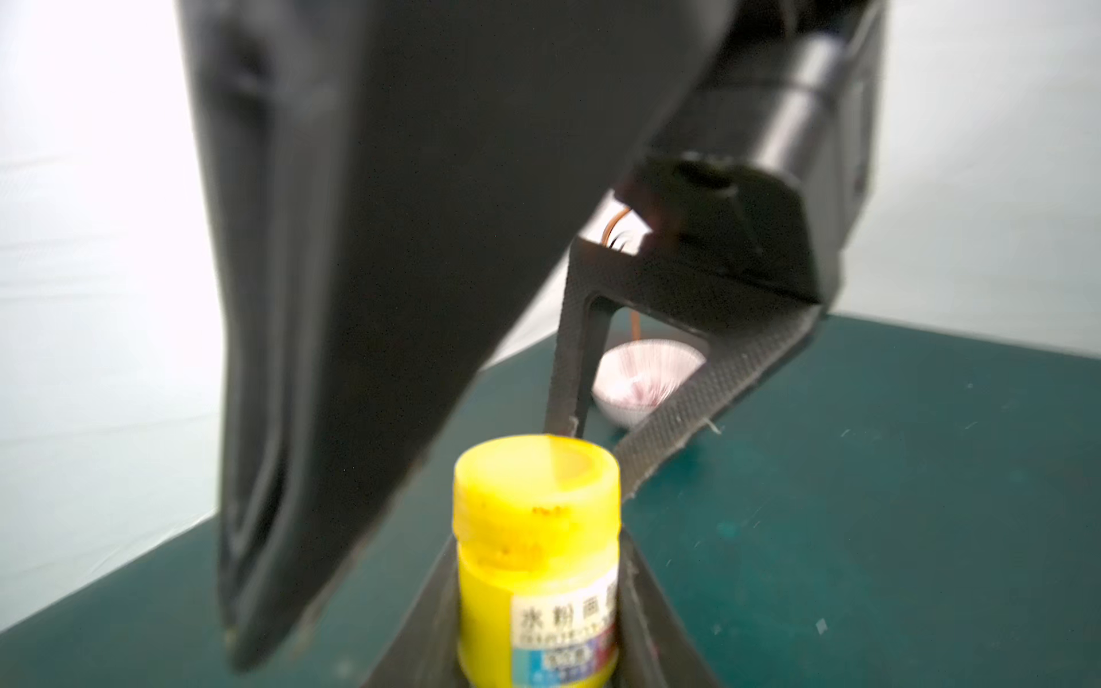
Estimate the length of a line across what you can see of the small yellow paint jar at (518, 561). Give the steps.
Real size ≈ 3.1 cm
Opposite edges: (458, 561), (618, 561)
Size in pixels = 618 - 458 = 160 px
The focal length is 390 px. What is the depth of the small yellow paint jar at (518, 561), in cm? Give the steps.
Distance = focal length · real size / size in pixels = 390 · 3.1 / 160 = 7.6 cm
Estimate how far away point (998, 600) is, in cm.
21.3
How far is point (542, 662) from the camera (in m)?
0.067
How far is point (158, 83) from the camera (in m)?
0.331
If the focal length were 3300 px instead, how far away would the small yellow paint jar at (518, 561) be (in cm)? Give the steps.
Distance = focal length · real size / size in pixels = 3300 · 3.1 / 160 = 63.9 cm
